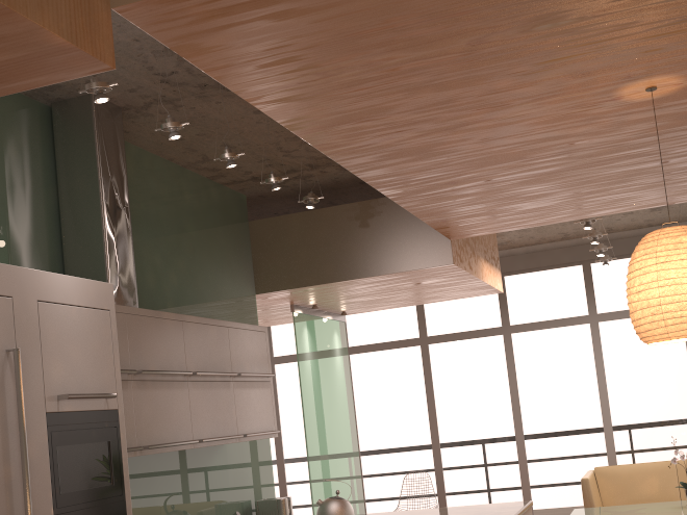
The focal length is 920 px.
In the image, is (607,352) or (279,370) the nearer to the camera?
(607,352)

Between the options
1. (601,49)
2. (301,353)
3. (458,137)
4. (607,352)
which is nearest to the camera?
(601,49)

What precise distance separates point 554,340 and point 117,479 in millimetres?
7634

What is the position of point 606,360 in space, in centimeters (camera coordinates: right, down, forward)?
(302, 118, 1036)

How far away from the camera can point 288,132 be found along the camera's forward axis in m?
5.80

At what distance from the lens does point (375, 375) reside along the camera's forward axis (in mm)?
11259

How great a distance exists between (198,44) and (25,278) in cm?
115

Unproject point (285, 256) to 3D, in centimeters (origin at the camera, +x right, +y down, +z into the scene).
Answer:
(-44, 0, 704)

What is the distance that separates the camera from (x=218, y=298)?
647cm

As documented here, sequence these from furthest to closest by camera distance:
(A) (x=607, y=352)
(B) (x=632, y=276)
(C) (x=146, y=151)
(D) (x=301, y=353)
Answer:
(A) (x=607, y=352), (D) (x=301, y=353), (C) (x=146, y=151), (B) (x=632, y=276)

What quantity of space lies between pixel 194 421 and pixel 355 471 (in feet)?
12.8

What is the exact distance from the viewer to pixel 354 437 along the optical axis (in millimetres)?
8797

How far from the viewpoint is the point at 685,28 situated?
124 inches

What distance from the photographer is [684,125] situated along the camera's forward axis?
4310 mm

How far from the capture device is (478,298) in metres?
11.0

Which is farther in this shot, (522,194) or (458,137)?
(522,194)

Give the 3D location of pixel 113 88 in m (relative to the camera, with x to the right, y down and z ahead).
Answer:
(-1.17, -0.85, 4.84)

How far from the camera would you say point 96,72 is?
262 cm

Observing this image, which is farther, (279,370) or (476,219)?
(279,370)

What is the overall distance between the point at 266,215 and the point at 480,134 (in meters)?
4.02

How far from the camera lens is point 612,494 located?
29.4 ft

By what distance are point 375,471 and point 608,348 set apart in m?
3.18

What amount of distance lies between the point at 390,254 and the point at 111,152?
8.05 feet
